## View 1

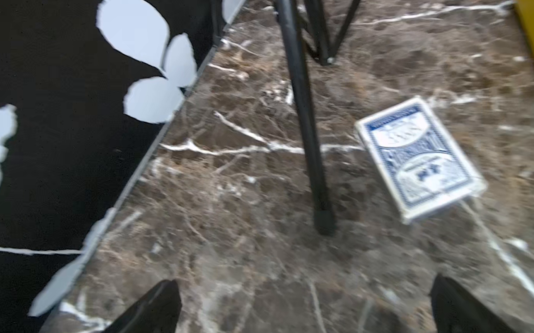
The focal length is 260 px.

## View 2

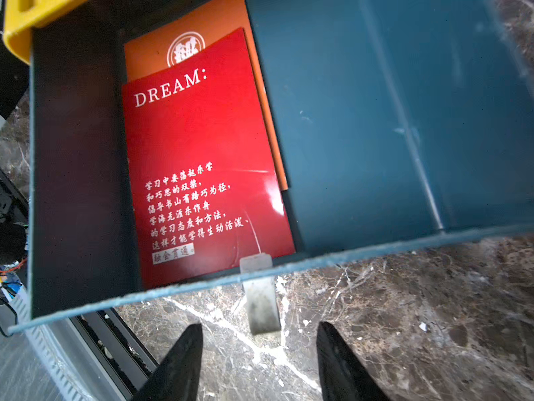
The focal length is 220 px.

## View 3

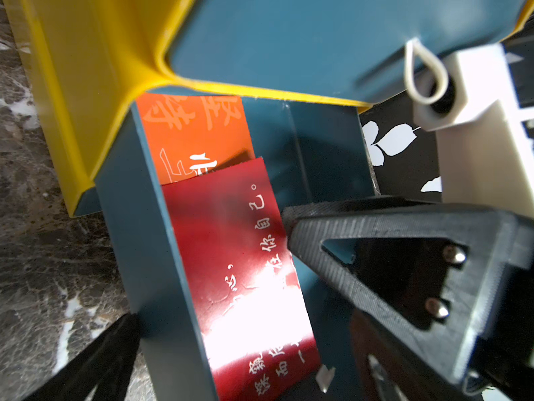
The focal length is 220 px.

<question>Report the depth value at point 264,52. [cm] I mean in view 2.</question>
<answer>Approximately 14.7 centimetres.</answer>
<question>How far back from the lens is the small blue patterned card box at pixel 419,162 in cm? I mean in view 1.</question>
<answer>Around 19.8 centimetres.</answer>
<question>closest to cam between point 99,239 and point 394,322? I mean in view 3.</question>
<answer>Point 394,322 is closer.</answer>
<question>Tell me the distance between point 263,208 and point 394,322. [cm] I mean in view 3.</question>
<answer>About 7.4 centimetres, straight-line.</answer>
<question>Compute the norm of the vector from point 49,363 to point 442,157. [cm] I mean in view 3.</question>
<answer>Just about 25.0 centimetres.</answer>
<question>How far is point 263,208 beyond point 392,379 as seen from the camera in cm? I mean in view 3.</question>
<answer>The gap is 5.2 centimetres.</answer>
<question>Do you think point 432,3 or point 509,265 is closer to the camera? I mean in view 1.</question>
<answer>Should be point 509,265.</answer>
